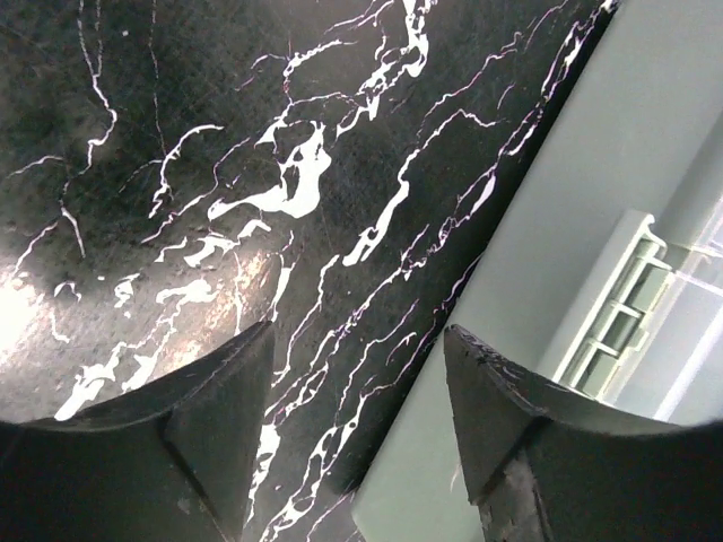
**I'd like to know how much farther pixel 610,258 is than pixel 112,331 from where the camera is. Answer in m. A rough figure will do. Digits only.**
0.03

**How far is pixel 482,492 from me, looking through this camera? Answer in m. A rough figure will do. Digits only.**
0.10

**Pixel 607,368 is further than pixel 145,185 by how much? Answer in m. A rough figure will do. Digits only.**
0.06

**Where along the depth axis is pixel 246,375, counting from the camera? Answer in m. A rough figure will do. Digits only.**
0.11

